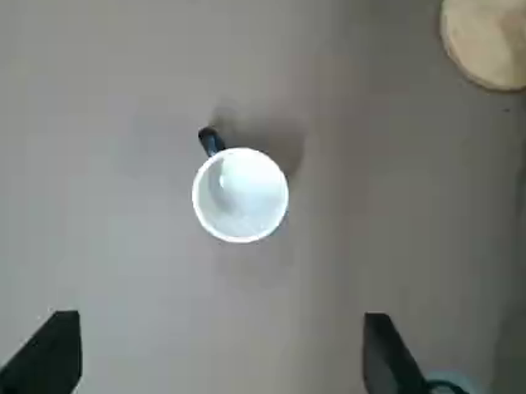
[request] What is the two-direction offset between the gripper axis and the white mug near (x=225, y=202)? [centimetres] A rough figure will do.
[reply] Aligning the claw with the white mug near (x=225, y=202) in the end effector's frame takes 3 cm left and 5 cm down.
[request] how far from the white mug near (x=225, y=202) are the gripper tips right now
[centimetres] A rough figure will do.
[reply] The white mug near (x=225, y=202) is located 41 cm from the end effector's fingertips.
